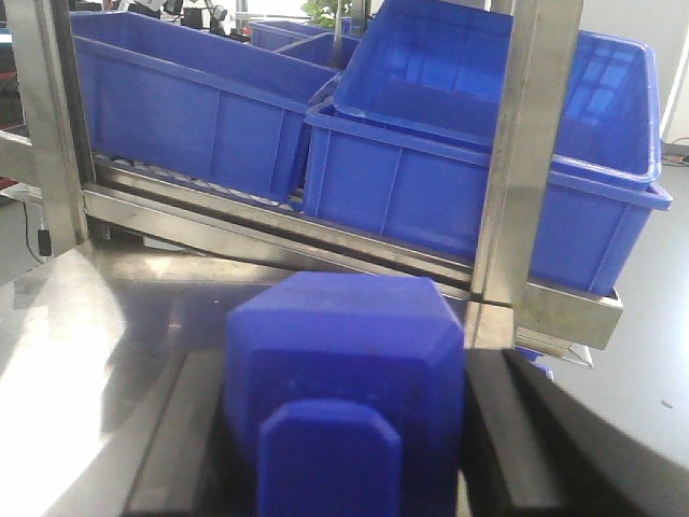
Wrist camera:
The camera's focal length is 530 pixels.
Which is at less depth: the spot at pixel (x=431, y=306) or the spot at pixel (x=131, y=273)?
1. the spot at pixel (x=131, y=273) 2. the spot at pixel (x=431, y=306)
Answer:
2.
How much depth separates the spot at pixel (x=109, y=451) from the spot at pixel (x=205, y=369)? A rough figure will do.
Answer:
20 mm
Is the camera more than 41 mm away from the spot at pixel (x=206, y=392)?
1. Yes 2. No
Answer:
1.
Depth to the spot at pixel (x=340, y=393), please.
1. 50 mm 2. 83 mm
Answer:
2.
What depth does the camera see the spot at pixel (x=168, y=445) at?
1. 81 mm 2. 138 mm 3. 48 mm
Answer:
1.
